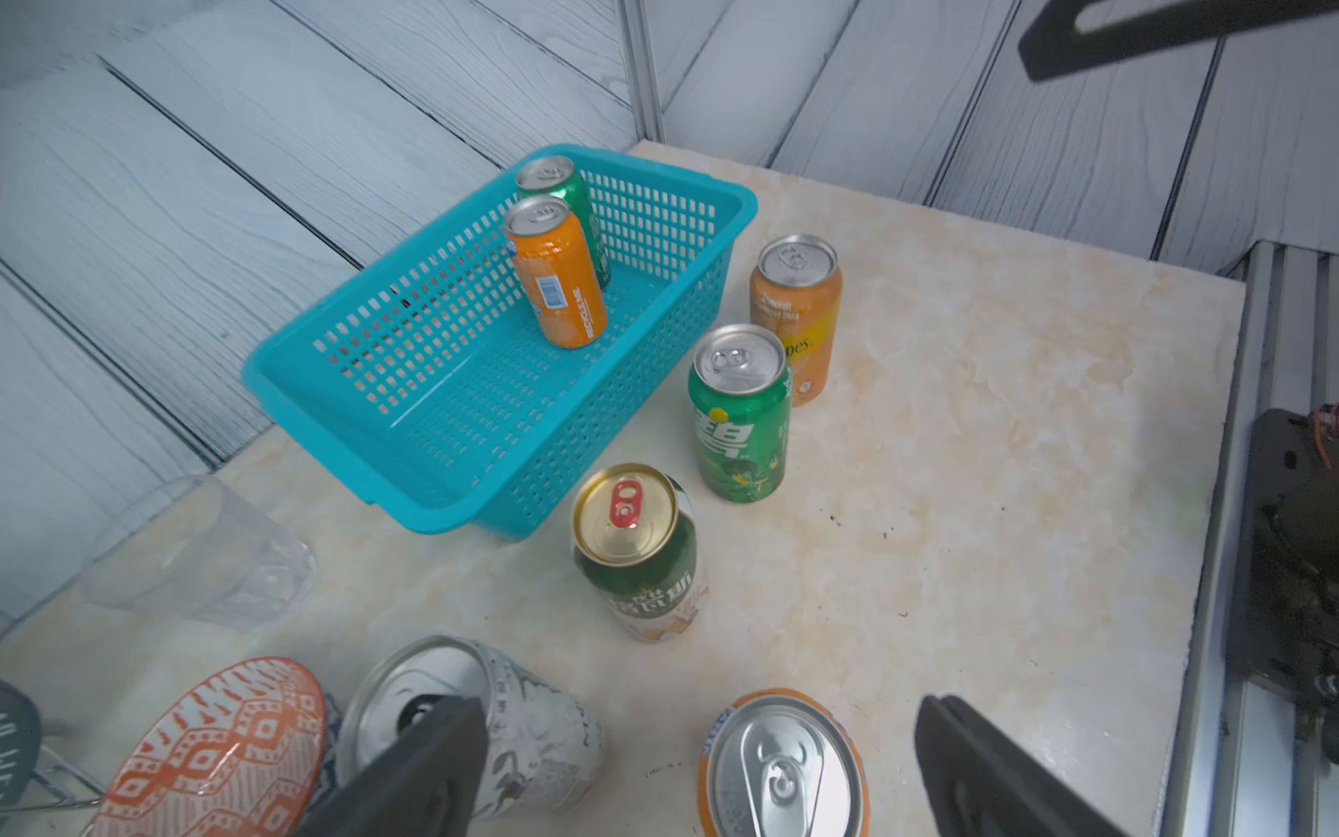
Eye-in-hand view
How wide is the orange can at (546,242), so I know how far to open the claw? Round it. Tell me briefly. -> roughly 6 centimetres
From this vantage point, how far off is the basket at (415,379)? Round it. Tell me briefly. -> Approximately 43 centimetres.
